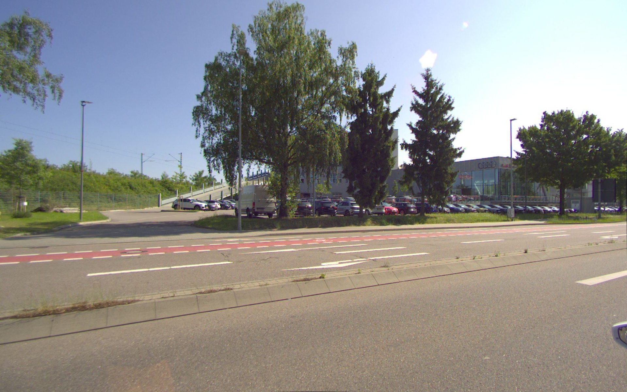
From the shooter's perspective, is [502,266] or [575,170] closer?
[502,266]

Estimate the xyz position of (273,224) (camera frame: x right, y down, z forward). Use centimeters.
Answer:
(-270, 157, 2023)

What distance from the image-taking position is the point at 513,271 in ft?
22.0

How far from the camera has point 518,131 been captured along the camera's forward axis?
47.0 metres

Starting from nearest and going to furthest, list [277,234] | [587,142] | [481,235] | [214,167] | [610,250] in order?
1. [610,250]
2. [481,235]
3. [277,234]
4. [214,167]
5. [587,142]

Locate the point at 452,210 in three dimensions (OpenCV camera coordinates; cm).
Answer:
(1505, 123, 3537)

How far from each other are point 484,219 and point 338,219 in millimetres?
15999

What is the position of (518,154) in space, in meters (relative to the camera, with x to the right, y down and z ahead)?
(29.40, -6.11, 46.62)

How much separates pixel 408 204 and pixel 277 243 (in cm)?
2531

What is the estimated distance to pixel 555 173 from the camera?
1572 inches

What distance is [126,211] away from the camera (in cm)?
3616

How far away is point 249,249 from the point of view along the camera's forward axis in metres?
10.2

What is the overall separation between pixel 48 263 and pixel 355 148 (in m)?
20.5

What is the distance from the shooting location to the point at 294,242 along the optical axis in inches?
480

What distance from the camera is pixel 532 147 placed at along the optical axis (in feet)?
133

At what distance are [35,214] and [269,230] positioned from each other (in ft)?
64.5

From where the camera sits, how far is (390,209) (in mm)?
32617

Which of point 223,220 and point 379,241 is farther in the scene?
point 223,220

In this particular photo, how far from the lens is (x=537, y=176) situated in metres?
46.4

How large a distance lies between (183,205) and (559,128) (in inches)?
2029

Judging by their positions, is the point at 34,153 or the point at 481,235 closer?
the point at 481,235

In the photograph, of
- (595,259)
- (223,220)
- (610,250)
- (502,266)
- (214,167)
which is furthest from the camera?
(214,167)

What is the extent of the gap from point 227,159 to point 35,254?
12925 mm
